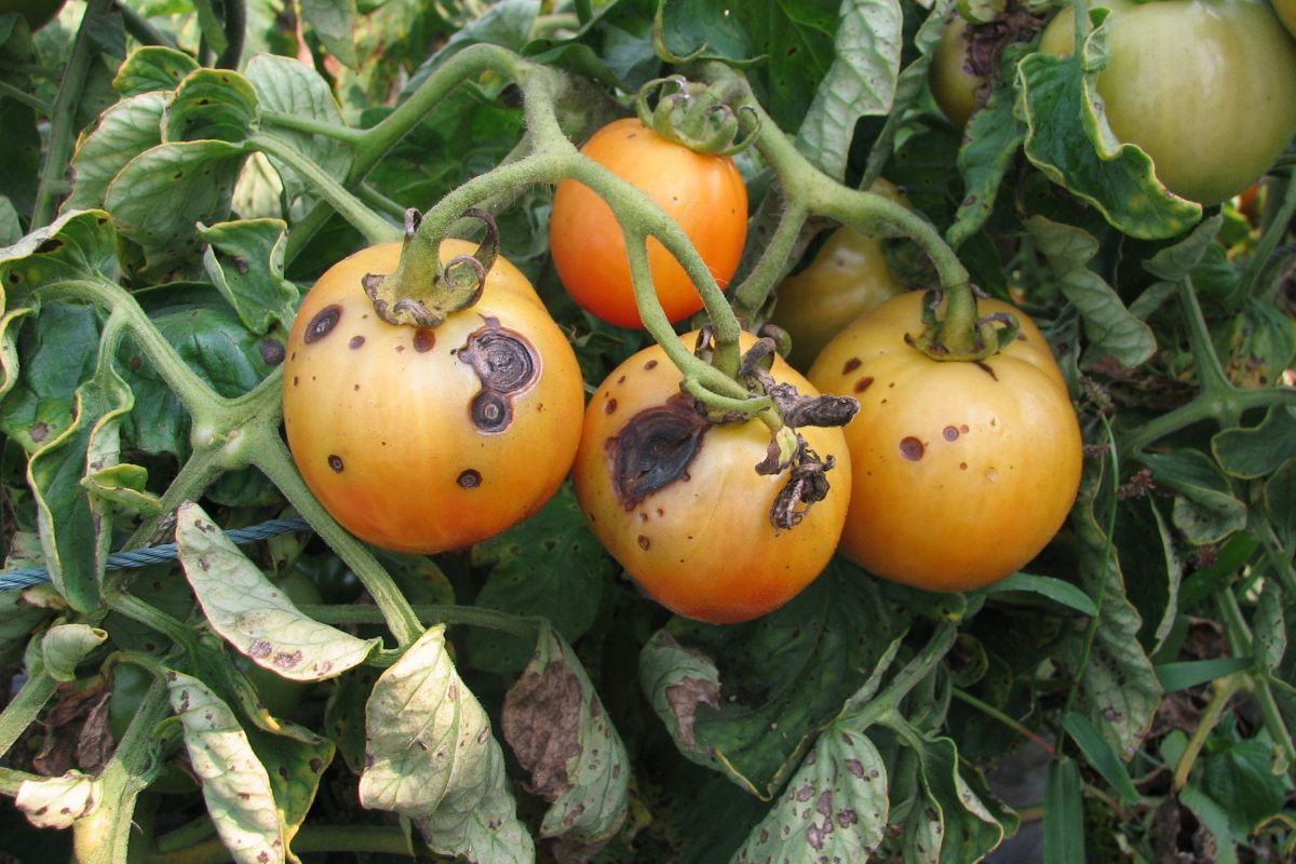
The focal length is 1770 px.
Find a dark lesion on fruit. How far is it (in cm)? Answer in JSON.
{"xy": [655, 449], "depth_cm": 42.3}
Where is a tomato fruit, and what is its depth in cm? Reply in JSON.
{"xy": [429, 408], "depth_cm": 39.3}
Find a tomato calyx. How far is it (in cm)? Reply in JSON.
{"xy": [432, 279], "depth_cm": 40.0}
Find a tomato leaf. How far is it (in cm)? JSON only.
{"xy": [1116, 631], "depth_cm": 50.8}
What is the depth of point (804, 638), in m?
0.52
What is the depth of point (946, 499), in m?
0.45
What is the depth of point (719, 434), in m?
0.41
